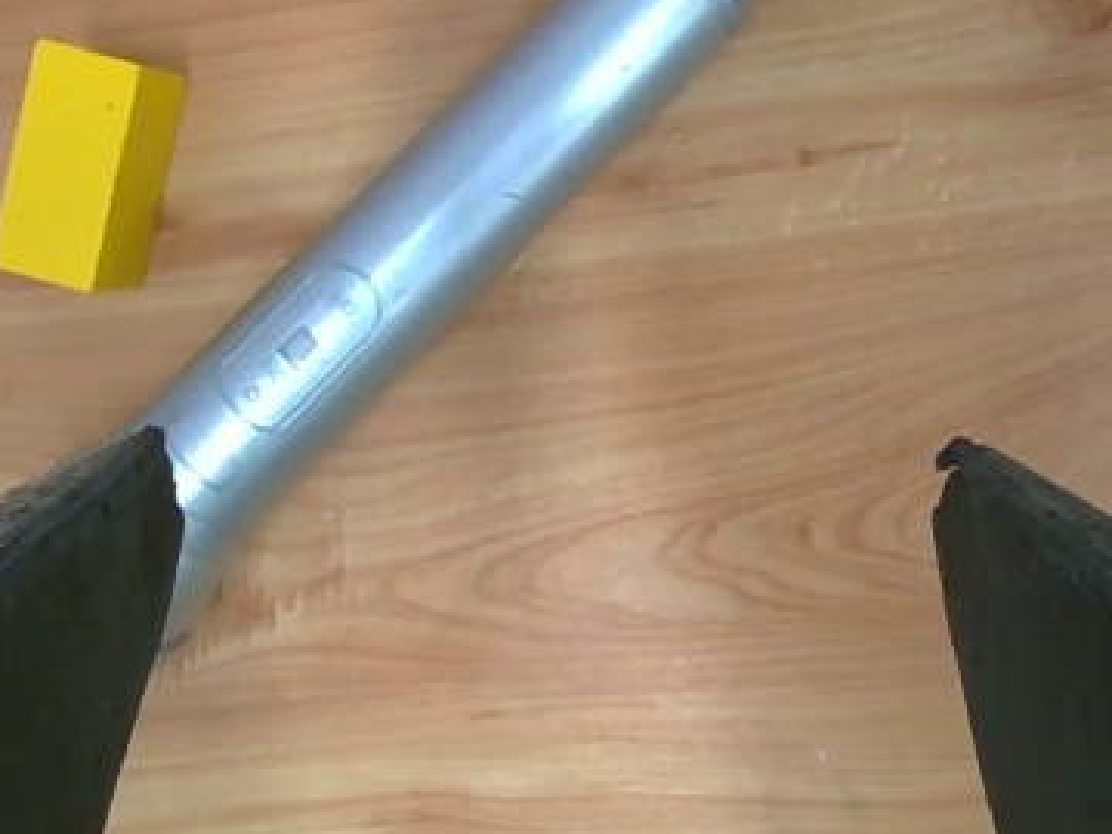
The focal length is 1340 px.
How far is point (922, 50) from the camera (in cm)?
28.1
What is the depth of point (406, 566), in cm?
30.3
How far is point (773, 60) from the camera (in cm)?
28.5
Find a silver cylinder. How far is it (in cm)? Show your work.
Location: (430, 236)
Edge pixels: (381, 176), (493, 279)
Size in the image = sqrt((493 - 381)**2 + (279 - 176)**2) = 152 px
True size ~ 3.0 cm
Depth = focal length * true size / size in the image = 1340 * 3.0 / 152 = 26.4 cm
